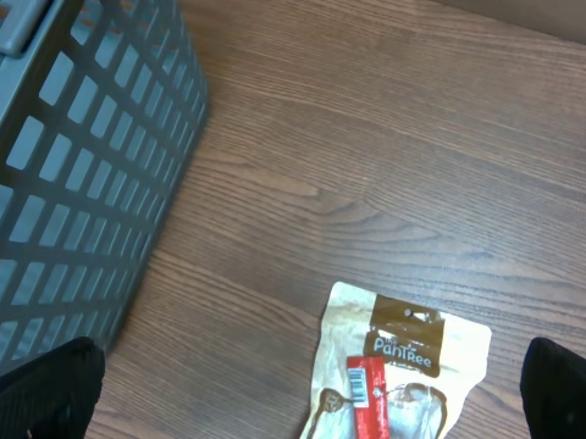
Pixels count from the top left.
The lateral move that lines the hand up with the grey lattice basket @ [44, 203] is 14.3 cm to the left.
Moving straight along its axis, the tool tip reaches the level of the tan snack pouch after 20.8 cm.
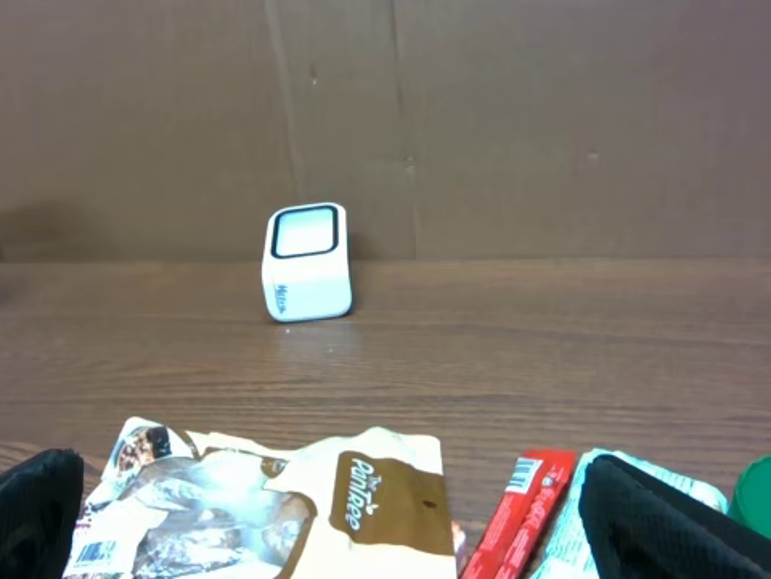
The lateral move that lines the hand up with the small barcode @ [526, 467] is 11.5 cm to the right.
Moving straight along its axis, the tool tip reaches the level of the tan snack bag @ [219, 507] after 15.4 cm.
